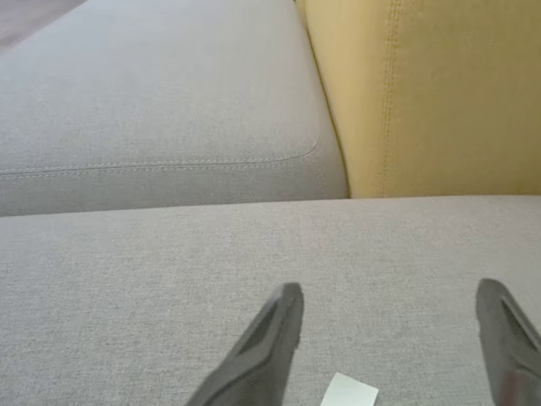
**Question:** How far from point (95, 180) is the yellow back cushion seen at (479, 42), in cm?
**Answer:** I get 43.3 cm.

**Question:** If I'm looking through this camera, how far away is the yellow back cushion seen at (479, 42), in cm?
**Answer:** 39.9 cm, roughly.

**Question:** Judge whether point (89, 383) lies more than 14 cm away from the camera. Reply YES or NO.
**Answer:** YES

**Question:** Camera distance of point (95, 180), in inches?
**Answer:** 21.5 in.

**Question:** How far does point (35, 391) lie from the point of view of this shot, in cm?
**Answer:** About 23.4 cm.

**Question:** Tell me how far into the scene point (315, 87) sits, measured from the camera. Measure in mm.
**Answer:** Depth: 741 mm.

